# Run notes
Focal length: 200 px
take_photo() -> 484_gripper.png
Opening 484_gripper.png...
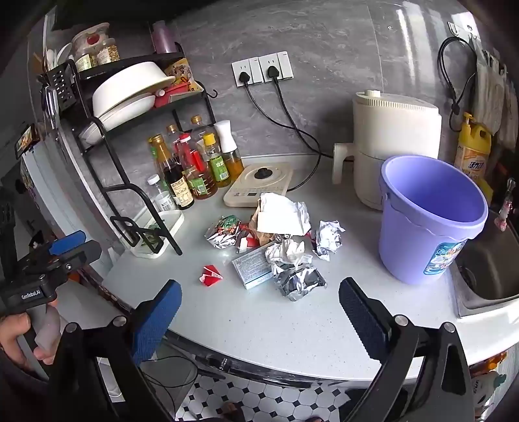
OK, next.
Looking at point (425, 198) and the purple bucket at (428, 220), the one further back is point (425, 198).
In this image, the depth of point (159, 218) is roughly 38.3 cm.
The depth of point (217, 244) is 42.4 cm.
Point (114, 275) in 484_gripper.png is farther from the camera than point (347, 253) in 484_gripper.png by 9.5 cm.
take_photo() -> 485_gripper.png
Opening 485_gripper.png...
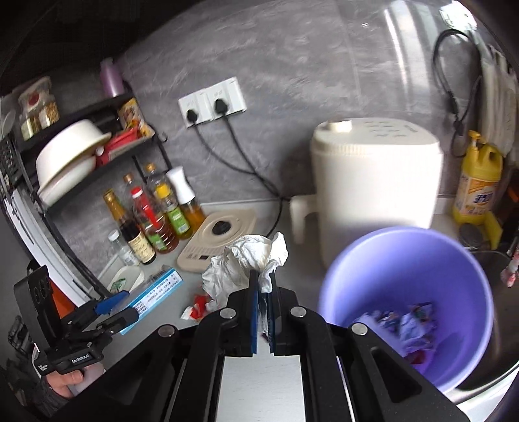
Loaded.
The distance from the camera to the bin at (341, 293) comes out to 18.9 cm.
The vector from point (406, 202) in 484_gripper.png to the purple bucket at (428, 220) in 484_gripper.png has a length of 3.6 cm.
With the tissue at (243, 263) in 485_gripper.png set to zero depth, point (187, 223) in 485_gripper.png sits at 46.1 cm.
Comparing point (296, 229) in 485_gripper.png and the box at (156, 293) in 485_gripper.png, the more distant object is point (296, 229) in 485_gripper.png.
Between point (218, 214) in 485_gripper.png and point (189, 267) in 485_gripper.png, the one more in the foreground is point (189, 267) in 485_gripper.png.
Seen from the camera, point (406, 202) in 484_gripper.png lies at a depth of 18.5 cm.
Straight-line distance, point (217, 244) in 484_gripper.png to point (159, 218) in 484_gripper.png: 13.8 cm.
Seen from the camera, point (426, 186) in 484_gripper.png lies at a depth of 26.8 cm.
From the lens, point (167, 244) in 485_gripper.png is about 54.9 cm away.
